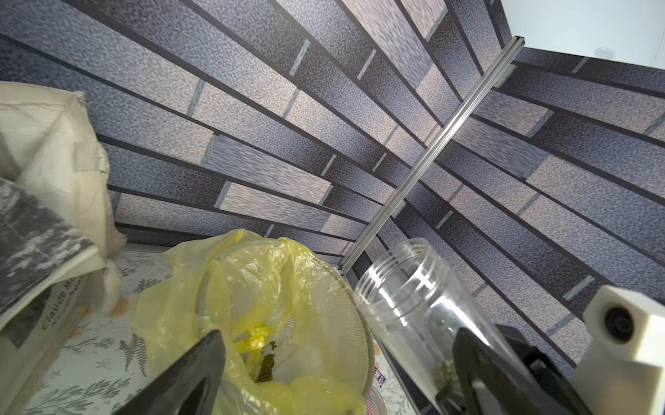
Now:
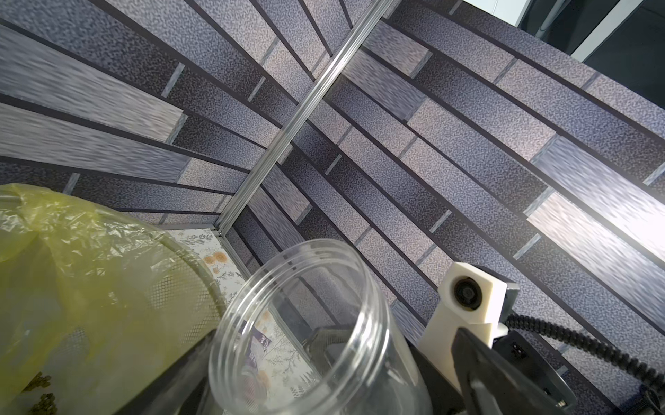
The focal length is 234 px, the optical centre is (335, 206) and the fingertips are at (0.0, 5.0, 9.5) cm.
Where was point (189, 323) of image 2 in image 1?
[345, 328]
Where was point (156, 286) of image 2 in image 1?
[328, 298]
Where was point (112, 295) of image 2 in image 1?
[310, 297]
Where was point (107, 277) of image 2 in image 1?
[309, 286]
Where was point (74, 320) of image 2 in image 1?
[292, 307]
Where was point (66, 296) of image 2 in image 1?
[293, 291]
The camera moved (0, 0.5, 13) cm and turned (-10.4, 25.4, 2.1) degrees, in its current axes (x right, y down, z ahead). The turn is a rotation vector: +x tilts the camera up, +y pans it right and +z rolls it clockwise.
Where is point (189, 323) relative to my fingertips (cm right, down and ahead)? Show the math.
Same point in image 1: (345, 328)
Lens distortion: small
With the camera's turn undone = (345, 328) rotated by (10.4, -25.4, -2.1) degrees = (243, 286)
Disparity in x = 243 − 189 = 54 px
Pixels from centre = 243 − 335 = -92 px
Depth = (focal length × move right − pixels from centre × move ahead) ÷ disparity = (234 × 0 − (-92) × 13) ÷ 54 = (0 − (-1196)) ÷ 54 = 1196 ÷ 54 = 22.1 cm
Right of the camera ≈ -13.8 cm
Down from the camera ≈ 10.5 cm
From the fingertips = (right, down, depth) − fingertips = (-13.8, 10.5, 22.1) − (0.0, 5.0, 9.5) = (-13.8, 5.5, 12.6) cm
Would closing now pinch that exact spot? no
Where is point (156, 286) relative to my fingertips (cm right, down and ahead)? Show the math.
Same point in image 1: (328, 298)
Lens distortion: small
With the camera's turn undone = (328, 298) rotated by (10.4, -25.4, -2.1) degrees = (222, 261)
Disparity in x = 222 − 156 = 66 px
Pixels from centre = 222 − 335 = -113 px
Depth = (focal length × move right − pixels from centre × move ahead) ÷ disparity = (234 × 0 − (-113) × 13) ÷ 66 = (0 − (-1469)) ÷ 66 = 1469 ÷ 66 = 22.3 cm
Right of the camera ≈ -17.2 cm
Down from the camera ≈ 7.2 cm
From the fingertips = (right, down, depth) − fingertips = (-17.2, 7.2, 22.3) − (0.0, 5.0, 9.5) = (-17.2, 2.2, 12.8) cm
Would closing now pinch that exact spot? no
